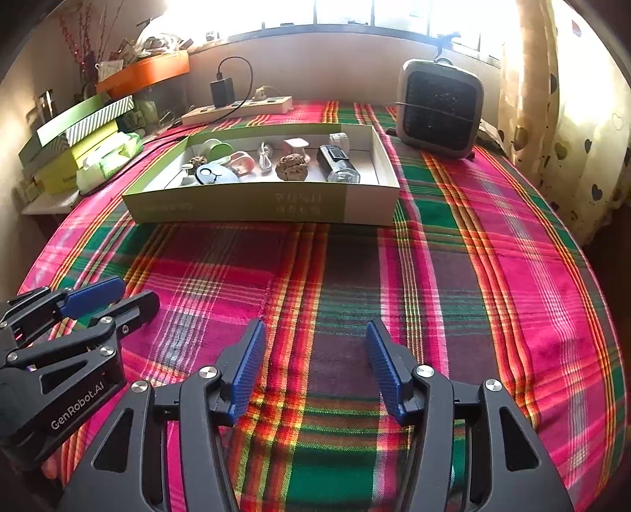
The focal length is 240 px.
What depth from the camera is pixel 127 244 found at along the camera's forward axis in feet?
0.592

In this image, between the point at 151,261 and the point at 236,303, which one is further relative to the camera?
the point at 151,261

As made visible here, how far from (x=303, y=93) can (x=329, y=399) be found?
64.8cm

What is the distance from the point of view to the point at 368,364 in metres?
0.115

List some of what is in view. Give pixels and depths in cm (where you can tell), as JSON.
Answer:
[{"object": "black oval tag", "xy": [215, 173], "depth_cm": 19.9}, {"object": "shallow green cardboard box", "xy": [237, 207], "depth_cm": 17.6}, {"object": "grey fan heater", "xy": [440, 106], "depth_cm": 23.0}, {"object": "black flashlight", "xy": [337, 164], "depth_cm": 20.4}, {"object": "tissue pack", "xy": [111, 162]}, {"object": "black charger", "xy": [222, 92], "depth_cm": 40.4}]

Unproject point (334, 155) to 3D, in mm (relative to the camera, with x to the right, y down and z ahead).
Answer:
(20, -104, 215)

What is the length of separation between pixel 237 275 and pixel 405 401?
0.410 ft

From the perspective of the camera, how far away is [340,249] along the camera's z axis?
168mm

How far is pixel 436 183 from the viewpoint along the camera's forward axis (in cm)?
22.9

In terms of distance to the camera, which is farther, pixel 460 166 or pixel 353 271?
pixel 460 166

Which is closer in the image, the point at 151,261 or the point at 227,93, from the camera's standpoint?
the point at 151,261

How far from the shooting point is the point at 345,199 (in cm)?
16.5

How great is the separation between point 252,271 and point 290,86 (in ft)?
1.896

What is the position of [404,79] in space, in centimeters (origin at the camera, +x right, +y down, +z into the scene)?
(11.8, -24.2, 23.2)

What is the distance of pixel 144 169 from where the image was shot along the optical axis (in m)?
0.293

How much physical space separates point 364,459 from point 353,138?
298 millimetres

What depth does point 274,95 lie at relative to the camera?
47.6 cm

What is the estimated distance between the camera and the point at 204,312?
0.136 metres
